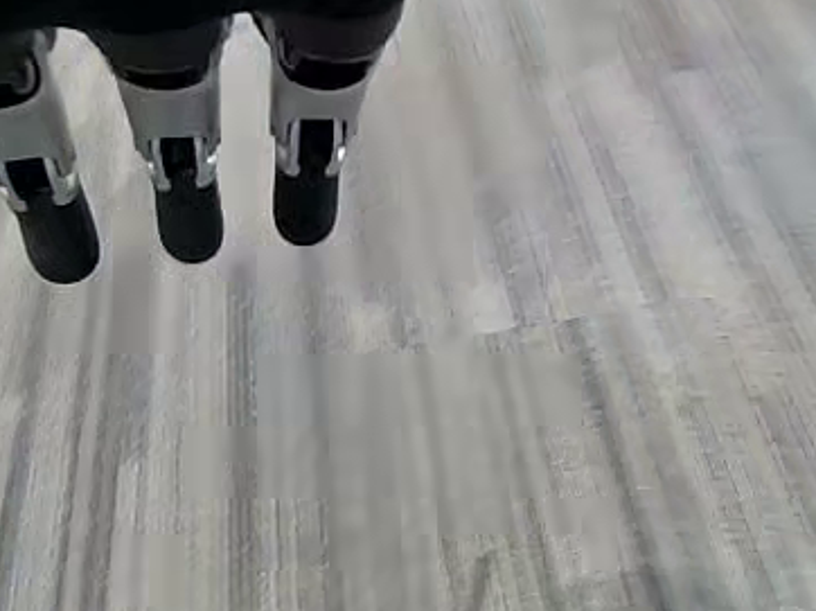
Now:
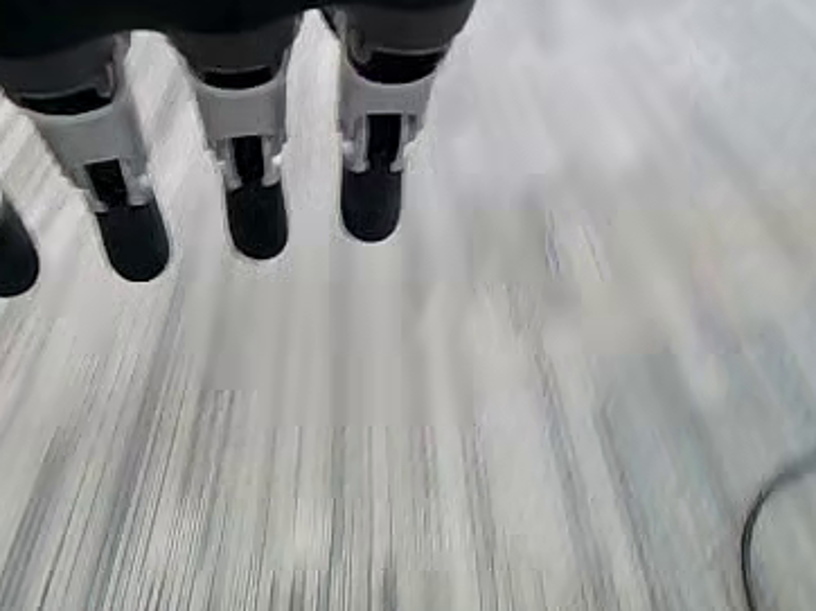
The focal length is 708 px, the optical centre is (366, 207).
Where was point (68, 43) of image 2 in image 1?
on the gripper
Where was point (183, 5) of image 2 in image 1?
on the gripper
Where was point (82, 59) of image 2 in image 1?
on the gripper
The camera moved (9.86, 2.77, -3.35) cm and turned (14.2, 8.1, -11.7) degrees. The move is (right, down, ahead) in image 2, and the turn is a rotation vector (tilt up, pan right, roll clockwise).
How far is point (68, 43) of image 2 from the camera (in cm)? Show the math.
Match in image 1: it moves with the camera, so can't triangulate
Depth ≈ 7.5 cm
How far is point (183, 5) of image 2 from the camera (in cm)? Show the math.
Match in image 1: it moves with the camera, so can't triangulate
Depth ≈ 7.4 cm
